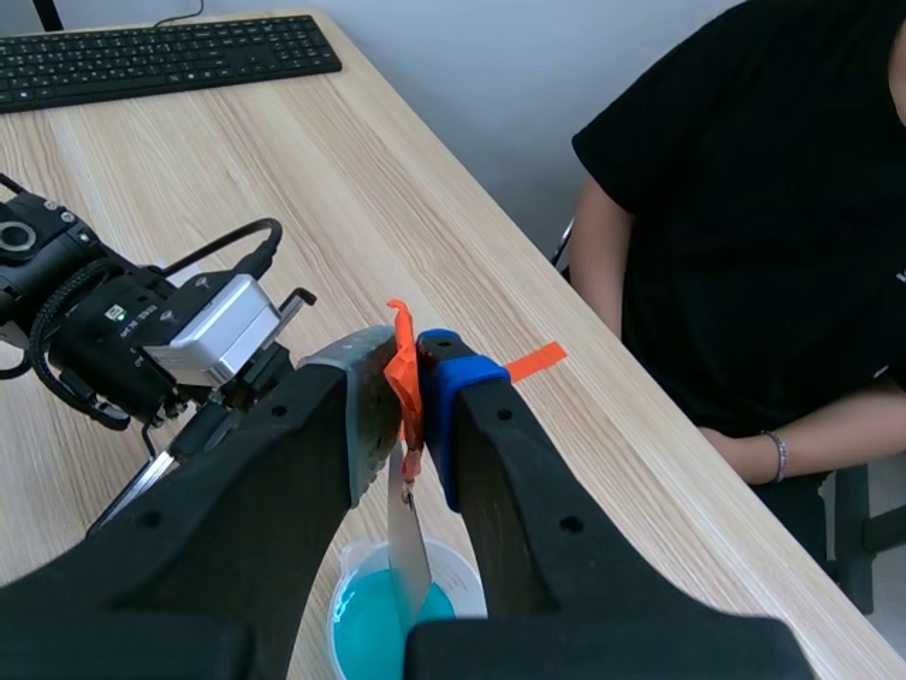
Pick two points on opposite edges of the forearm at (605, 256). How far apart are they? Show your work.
True size ≈ 7.4 cm
Edge pixels: (571, 253), (626, 259)
Size in the image = √((626 − 571)² + (259 − 253)²) = 55 px
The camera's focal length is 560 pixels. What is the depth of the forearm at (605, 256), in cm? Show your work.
Depth = focal length × true size ÷ size in the image = 560 × 7.4 ÷ 55 = 75.3 cm
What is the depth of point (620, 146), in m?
0.706
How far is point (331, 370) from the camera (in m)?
0.101
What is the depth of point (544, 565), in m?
0.061
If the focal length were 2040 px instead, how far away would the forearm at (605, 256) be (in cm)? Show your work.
Depth = focal length × true size ÷ size in the image = 2040 × 7.4 ÷ 55 = 274.5 cm
